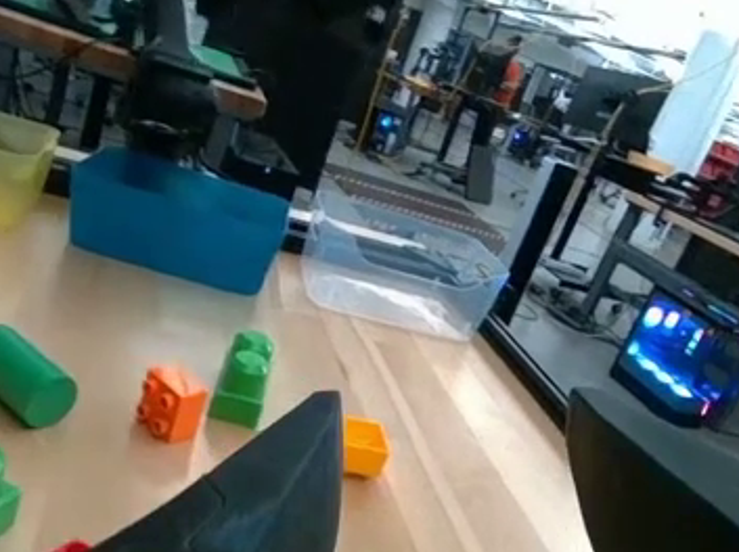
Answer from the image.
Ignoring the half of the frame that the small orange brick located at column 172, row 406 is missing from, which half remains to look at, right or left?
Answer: left
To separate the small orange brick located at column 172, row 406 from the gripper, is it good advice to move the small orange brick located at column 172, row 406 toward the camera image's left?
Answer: yes
